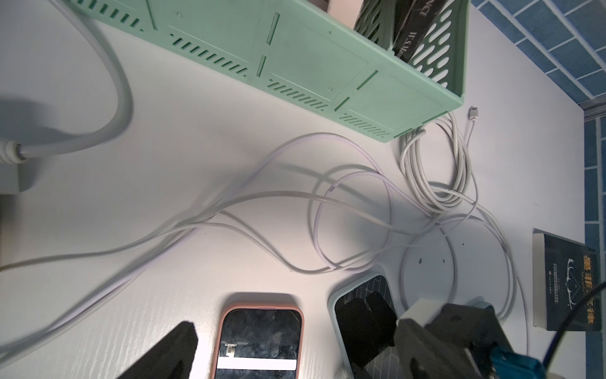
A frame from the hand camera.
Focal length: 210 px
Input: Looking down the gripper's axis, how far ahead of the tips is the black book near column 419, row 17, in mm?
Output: Roughly 94 mm.
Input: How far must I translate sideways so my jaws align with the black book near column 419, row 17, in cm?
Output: It's 7.2 cm right.
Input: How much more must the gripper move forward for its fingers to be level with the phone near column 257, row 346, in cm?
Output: 4.5 cm.
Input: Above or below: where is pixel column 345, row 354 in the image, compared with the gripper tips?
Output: In the image, pixel column 345, row 354 is below the gripper tips.
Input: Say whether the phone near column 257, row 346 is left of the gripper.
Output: Yes
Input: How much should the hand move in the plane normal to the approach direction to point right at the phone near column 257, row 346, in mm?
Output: Shift 32 mm left and 93 mm down.
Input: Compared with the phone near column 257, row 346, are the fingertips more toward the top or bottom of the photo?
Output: The fingertips are nearer the top of the photo than the phone near column 257, row 346.
